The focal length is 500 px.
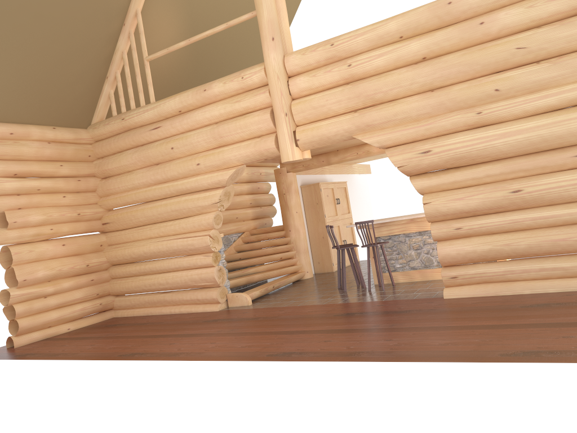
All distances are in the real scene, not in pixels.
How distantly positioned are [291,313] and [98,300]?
5134 millimetres

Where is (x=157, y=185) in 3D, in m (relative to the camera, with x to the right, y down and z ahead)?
(-2.80, -0.67, 10.68)

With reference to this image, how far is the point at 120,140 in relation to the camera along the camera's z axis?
36.3ft

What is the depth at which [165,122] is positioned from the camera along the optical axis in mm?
10431

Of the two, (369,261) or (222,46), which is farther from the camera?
(222,46)

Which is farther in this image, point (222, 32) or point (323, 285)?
point (222, 32)

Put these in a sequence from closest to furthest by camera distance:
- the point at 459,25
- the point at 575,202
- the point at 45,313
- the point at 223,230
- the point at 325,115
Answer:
the point at 575,202, the point at 459,25, the point at 325,115, the point at 45,313, the point at 223,230

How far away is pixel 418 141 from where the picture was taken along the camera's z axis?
25.8ft

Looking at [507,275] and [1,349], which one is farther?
[1,349]

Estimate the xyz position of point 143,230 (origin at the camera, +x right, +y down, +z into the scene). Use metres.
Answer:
(-3.19, 0.32, 11.02)

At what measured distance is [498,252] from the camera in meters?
7.26

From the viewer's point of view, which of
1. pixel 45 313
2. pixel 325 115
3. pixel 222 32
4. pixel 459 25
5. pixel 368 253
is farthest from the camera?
pixel 222 32

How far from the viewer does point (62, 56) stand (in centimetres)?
1015

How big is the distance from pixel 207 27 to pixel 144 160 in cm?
433

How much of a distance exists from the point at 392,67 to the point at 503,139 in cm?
212

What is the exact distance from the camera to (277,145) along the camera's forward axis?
9087 millimetres

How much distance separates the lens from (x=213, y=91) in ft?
31.7

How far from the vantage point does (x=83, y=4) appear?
9881 millimetres

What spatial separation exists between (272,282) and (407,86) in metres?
5.59

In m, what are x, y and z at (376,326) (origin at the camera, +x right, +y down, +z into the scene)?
(1.17, 1.45, 6.63)

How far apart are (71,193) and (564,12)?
9.78 meters

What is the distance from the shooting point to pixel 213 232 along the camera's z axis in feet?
33.1

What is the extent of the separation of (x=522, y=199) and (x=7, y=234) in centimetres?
914
